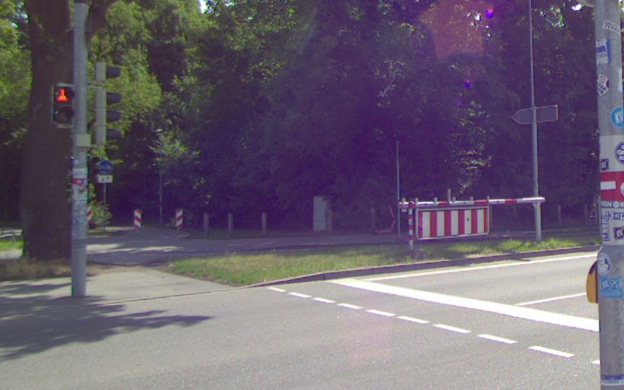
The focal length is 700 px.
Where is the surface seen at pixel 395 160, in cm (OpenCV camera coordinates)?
(286, -113, 2376)

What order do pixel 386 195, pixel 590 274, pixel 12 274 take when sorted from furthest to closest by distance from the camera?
pixel 386 195
pixel 12 274
pixel 590 274

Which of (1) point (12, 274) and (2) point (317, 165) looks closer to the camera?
(1) point (12, 274)

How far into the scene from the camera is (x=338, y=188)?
29213mm

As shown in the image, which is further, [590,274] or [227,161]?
[227,161]

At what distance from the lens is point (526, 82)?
102 feet

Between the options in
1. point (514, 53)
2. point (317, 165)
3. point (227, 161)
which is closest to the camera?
point (317, 165)

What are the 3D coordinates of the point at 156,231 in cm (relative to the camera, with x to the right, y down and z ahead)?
(-616, 137, 3023)

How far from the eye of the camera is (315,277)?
458 inches

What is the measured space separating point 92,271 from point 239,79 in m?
22.1

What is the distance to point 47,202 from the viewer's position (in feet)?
49.6

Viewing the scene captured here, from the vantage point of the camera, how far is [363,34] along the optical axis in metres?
24.5

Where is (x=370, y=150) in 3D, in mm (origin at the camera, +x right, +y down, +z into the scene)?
(2365, -1670, 27839)

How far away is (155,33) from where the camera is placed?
5385 centimetres

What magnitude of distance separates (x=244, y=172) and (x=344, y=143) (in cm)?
486

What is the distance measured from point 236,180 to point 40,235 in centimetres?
2272

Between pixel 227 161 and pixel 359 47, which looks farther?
pixel 227 161

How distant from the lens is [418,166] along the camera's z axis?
2861cm

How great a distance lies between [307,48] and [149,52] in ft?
91.6

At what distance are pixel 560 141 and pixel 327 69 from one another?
1259 centimetres

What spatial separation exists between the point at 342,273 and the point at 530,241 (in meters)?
5.51

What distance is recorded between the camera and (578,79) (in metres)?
29.4

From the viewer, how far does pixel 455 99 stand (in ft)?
85.7
